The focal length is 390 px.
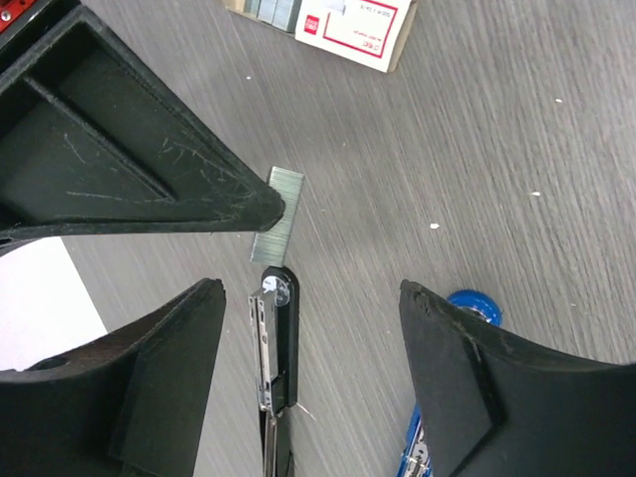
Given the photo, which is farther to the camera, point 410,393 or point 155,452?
point 410,393

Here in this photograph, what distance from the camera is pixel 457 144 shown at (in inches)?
9.13

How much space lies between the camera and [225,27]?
28.8cm

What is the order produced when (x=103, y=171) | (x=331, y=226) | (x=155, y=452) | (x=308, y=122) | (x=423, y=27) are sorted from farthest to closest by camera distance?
(x=331, y=226) > (x=308, y=122) > (x=423, y=27) > (x=103, y=171) > (x=155, y=452)

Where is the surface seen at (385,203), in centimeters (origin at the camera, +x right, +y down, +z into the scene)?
(4.6, -2.4, 26.9)

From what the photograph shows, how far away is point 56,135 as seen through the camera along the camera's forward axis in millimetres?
112

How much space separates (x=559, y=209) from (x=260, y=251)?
0.563 feet

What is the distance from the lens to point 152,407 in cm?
8.2

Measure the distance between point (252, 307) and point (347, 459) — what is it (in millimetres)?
187

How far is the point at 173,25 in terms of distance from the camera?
31.3 centimetres

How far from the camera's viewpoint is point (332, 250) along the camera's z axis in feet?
1.003

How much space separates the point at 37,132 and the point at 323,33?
180mm

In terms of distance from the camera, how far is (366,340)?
0.318 metres

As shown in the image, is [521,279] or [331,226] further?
[331,226]

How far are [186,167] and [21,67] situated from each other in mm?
46

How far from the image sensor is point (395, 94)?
24.1cm

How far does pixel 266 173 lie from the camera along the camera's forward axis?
314mm

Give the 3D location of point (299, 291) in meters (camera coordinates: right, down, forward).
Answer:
(-0.015, 0.045, 0.338)

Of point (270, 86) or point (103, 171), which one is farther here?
point (270, 86)

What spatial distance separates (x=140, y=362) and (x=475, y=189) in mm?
212

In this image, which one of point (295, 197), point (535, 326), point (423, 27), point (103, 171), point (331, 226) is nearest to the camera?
point (103, 171)

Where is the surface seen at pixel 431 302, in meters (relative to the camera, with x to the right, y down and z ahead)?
(0.033, 0.018, 0.114)

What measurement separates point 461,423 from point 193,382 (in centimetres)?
7.1
